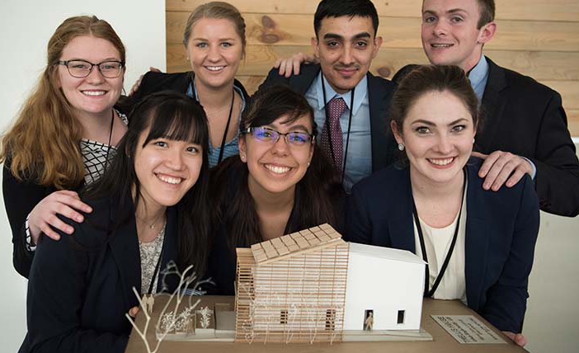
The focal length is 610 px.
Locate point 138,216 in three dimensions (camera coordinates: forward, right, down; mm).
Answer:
(2015, -498, 132)

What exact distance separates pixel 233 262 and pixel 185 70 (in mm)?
1656

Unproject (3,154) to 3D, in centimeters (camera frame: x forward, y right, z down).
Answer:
(234, -110, -8)

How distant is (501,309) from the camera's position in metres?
2.06

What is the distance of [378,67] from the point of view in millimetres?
3649

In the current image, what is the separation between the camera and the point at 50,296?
1.82 meters

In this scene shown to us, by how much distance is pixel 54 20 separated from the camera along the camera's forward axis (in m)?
3.04

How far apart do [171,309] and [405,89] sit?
107 centimetres

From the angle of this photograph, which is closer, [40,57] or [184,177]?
[184,177]

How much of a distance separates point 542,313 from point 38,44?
336cm

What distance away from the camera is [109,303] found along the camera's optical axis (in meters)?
1.91

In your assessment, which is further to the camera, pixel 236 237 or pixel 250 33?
pixel 250 33

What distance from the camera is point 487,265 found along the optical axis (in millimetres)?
2025

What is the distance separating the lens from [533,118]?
8.33 ft

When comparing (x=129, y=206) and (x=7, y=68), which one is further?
(x=7, y=68)

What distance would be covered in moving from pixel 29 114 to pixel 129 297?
2.90 ft

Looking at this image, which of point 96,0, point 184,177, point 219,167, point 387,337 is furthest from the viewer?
point 96,0

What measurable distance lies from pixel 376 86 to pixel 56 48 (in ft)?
4.41

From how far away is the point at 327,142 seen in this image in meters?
2.70

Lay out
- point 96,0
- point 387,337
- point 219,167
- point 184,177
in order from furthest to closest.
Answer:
point 96,0 > point 219,167 > point 184,177 > point 387,337

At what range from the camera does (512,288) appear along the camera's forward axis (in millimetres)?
2108

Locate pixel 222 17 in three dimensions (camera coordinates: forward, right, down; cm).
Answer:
(262, -29, -68)

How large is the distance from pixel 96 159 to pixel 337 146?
1.02 metres
